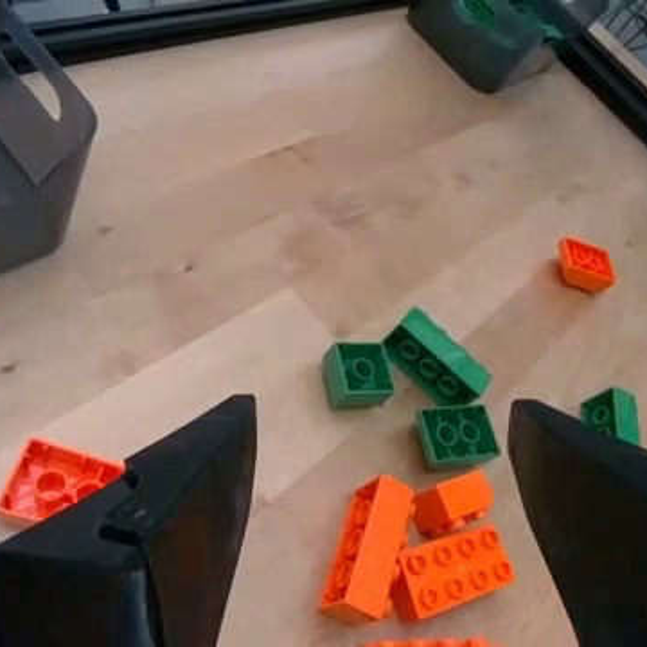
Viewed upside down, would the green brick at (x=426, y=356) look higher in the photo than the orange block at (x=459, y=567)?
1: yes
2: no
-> 2
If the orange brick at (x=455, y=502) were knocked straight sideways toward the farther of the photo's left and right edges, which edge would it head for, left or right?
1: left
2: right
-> 1
